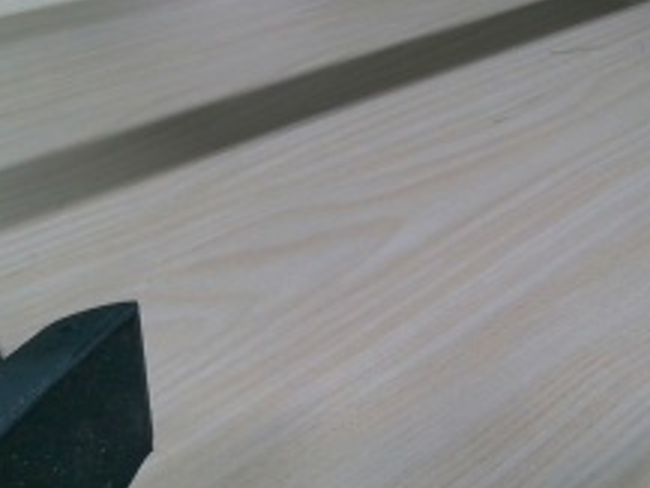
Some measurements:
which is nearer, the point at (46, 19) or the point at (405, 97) point at (405, 97)
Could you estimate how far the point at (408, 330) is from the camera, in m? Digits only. 0.154
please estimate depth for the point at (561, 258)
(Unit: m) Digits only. 0.174
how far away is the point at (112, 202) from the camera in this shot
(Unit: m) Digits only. 0.204
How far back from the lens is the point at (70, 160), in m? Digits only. 0.226
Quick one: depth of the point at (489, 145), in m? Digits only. 0.228
